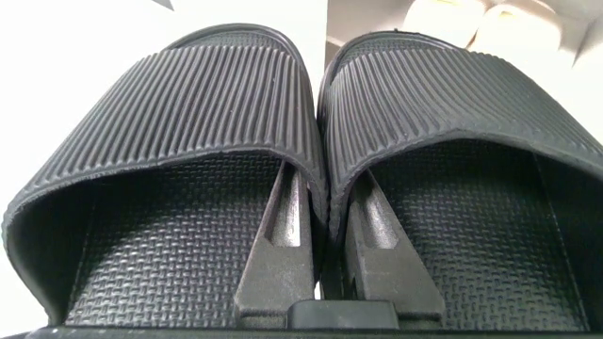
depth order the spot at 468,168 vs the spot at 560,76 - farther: the spot at 560,76
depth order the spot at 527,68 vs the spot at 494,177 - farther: the spot at 527,68
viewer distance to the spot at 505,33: 40.8 centimetres
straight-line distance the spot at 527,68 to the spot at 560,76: 4.4 centimetres
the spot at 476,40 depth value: 42.2 centimetres
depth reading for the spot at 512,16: 40.3 centimetres
